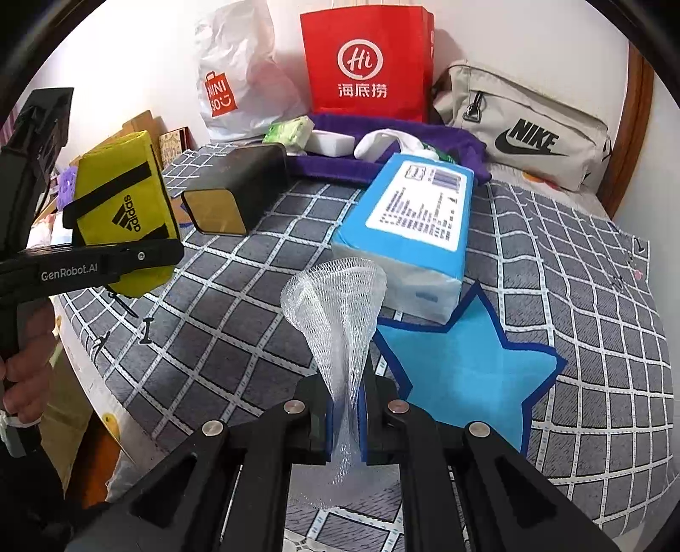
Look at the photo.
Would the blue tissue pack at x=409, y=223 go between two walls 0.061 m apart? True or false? False.
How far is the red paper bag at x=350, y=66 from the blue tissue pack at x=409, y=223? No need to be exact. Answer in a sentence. The distance of the red paper bag at x=350, y=66 from the blue tissue pack at x=409, y=223 is about 0.40 m.
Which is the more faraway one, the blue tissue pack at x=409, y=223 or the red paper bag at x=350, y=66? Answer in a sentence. Between the red paper bag at x=350, y=66 and the blue tissue pack at x=409, y=223, the one that lies farther from the camera is the red paper bag.
